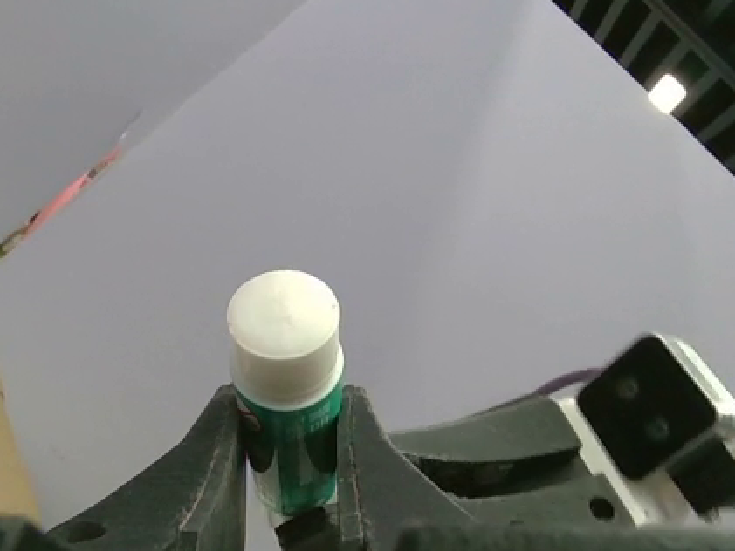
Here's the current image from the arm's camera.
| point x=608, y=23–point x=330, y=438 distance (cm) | 300 |
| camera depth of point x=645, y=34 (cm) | 265 |
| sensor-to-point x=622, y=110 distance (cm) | 86 |
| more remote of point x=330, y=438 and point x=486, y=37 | point x=486, y=37 |
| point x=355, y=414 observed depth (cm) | 12 |
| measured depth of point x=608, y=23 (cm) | 277 |
